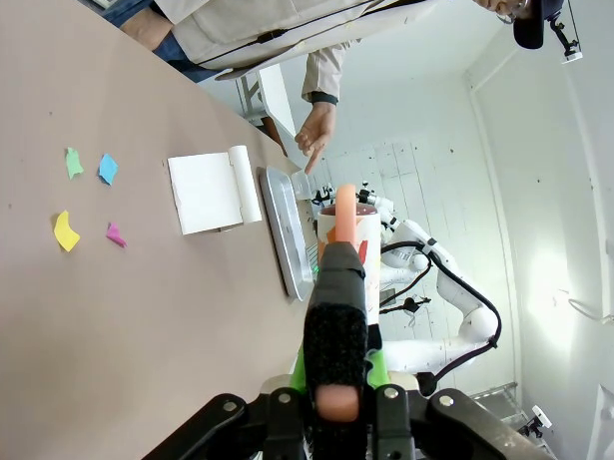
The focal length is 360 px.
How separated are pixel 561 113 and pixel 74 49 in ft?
9.067

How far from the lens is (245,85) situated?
1524 mm

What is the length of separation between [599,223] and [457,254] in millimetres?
1950

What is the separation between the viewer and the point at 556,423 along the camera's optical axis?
2507 millimetres

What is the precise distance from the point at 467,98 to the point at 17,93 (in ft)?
13.828

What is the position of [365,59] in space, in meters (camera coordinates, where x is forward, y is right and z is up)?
(3.246, 0.571, 1.671)

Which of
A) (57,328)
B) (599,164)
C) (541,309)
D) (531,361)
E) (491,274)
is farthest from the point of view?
(491,274)

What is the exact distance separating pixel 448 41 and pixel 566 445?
392.6 cm

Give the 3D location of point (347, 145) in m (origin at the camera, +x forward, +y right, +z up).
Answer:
(3.907, 0.450, 0.937)

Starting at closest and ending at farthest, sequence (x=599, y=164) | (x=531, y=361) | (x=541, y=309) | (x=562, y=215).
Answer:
(x=599, y=164) → (x=562, y=215) → (x=541, y=309) → (x=531, y=361)

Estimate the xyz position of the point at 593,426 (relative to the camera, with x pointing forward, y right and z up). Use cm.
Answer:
(187.1, 224.6, -153.4)

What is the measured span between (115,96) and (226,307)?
332mm

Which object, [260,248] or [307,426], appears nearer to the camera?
[307,426]

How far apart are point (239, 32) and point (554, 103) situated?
2.443 metres

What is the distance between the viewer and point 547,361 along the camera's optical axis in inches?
109.23

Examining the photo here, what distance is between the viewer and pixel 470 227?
3669 mm

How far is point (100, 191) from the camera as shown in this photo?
0.299m

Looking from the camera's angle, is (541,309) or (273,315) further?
(541,309)

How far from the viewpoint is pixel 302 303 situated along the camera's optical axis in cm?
102.0

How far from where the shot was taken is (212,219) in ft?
1.521

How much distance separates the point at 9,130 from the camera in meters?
0.193

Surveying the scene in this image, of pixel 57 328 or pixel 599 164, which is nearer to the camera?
pixel 57 328

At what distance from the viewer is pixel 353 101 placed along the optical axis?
3.876m
